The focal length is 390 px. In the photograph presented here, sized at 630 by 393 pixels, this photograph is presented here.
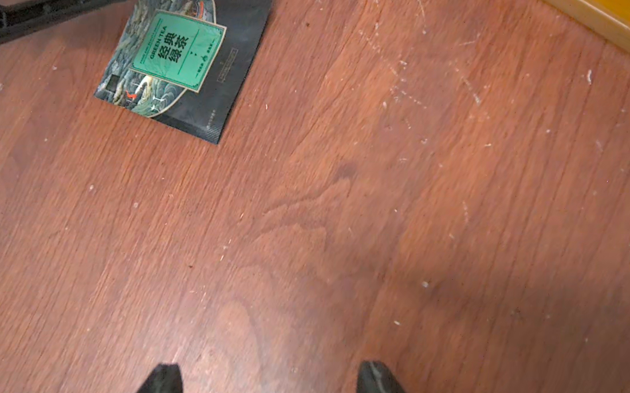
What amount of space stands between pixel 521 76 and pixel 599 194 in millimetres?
52

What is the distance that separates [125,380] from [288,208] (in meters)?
0.106

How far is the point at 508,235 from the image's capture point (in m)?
0.162

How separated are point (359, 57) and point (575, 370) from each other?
0.142 m

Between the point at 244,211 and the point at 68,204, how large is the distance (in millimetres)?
104

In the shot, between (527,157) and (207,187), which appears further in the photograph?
(207,187)

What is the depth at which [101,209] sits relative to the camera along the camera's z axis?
0.196 m

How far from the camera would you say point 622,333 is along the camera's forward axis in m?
0.150

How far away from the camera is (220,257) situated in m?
0.180

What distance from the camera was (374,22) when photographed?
0.188m

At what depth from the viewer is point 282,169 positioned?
0.600 feet

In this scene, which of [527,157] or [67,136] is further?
[67,136]

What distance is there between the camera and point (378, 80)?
0.599 feet

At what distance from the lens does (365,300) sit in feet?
0.544

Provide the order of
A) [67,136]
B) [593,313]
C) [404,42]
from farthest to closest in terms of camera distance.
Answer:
[67,136]
[404,42]
[593,313]

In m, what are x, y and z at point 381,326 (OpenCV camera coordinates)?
(0.025, 0.048, 0.163)

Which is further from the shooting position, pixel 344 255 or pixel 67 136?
pixel 67 136

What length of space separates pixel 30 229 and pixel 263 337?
0.479 ft

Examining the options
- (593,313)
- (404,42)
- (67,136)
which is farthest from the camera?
(67,136)

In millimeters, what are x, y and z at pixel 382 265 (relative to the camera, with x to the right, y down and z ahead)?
(27, 26, 167)

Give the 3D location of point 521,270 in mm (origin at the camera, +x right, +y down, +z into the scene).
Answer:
(77, 26, 159)

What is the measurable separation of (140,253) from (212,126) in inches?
2.73

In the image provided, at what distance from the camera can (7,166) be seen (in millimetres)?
213
